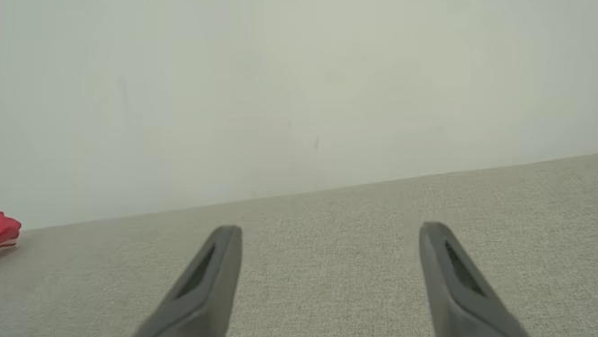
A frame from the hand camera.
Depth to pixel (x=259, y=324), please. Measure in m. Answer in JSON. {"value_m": 0.297}
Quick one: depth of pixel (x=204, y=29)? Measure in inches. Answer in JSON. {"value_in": 25.5}
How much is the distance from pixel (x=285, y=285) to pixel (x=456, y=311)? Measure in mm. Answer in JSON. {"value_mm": 262}
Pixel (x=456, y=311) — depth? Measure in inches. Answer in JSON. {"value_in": 3.1}
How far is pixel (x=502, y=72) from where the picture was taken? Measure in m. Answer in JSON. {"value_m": 0.577}
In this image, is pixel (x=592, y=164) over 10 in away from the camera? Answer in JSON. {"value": true}
